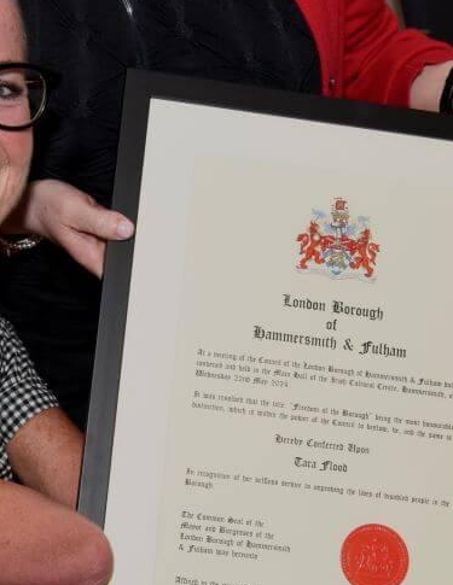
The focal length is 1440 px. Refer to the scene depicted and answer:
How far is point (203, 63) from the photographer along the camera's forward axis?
5.20ft

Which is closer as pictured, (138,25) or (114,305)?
(114,305)

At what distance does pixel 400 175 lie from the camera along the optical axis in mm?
1344

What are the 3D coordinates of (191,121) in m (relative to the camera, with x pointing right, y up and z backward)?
(-0.03, 0.16, -1.31)

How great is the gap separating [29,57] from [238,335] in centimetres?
40

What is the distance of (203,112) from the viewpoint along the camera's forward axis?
1.31 meters

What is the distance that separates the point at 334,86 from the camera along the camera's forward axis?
1.71 m

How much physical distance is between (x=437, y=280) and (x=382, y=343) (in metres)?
0.08

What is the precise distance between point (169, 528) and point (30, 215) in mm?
406

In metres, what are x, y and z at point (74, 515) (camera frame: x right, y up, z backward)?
(-0.13, -0.19, -1.22)

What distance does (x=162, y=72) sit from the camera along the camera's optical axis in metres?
1.30

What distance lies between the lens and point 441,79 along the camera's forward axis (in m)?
1.73

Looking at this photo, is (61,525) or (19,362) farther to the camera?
(19,362)

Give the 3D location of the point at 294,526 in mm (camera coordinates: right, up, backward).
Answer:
(59, -207, -1292)

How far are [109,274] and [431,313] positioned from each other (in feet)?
0.98

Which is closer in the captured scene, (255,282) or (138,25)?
(255,282)

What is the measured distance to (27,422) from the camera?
1.42 m

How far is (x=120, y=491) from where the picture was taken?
126 centimetres

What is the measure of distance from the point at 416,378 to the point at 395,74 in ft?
1.92

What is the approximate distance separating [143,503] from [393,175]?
379 millimetres

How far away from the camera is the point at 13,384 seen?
1431 millimetres
